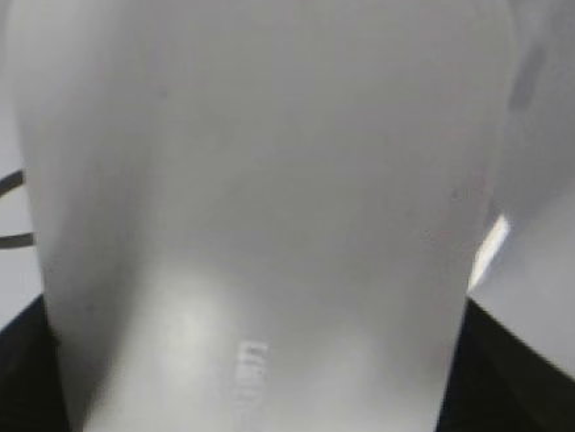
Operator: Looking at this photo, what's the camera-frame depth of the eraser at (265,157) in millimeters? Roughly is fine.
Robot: 89
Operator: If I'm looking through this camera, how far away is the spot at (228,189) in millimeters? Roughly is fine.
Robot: 91
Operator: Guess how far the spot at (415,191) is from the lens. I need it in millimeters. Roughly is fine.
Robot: 94
